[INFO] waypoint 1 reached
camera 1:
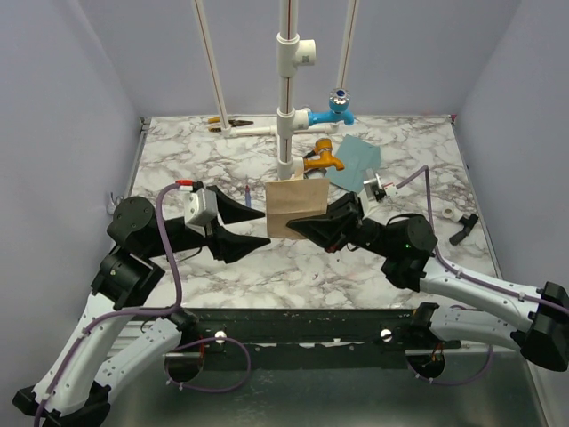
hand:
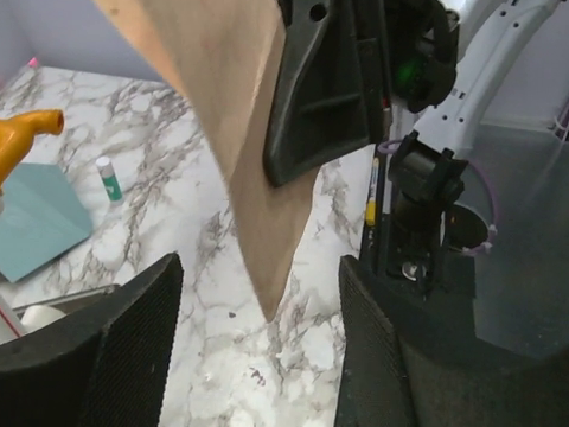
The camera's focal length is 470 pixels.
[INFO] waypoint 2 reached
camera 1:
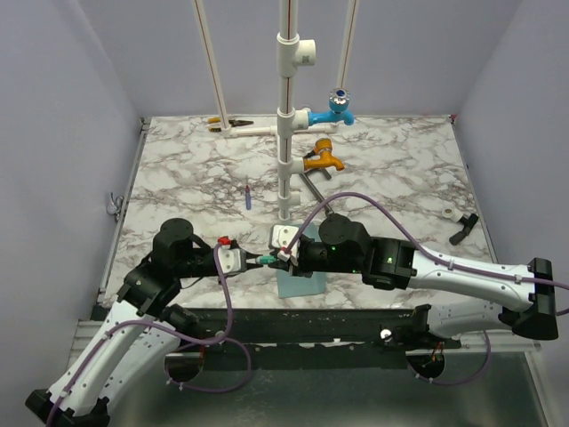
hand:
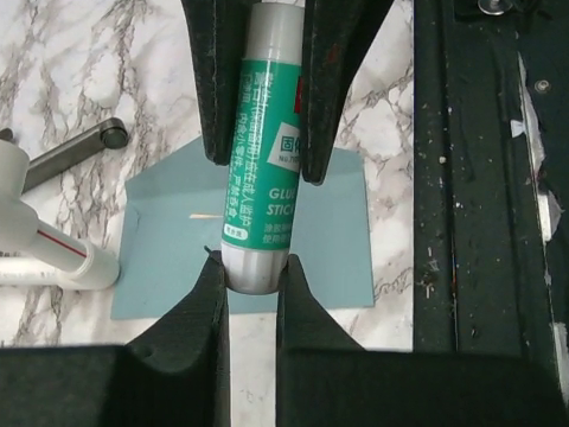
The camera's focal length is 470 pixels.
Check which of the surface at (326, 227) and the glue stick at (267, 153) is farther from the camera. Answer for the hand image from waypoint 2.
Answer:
the surface at (326, 227)
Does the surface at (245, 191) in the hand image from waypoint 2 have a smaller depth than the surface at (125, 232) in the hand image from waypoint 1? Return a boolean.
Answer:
true
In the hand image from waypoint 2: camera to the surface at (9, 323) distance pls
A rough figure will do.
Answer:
approx. 41 cm
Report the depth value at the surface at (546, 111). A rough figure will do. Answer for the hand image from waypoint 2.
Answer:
approx. 37 cm
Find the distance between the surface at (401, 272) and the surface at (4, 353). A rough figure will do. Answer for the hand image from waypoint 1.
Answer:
approx. 57 cm
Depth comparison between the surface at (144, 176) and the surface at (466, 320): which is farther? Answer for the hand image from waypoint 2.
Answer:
the surface at (144, 176)
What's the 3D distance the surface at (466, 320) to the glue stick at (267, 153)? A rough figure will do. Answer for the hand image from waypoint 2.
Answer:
approx. 27 cm
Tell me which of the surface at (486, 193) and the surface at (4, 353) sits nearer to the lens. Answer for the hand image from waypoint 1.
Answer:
the surface at (4, 353)
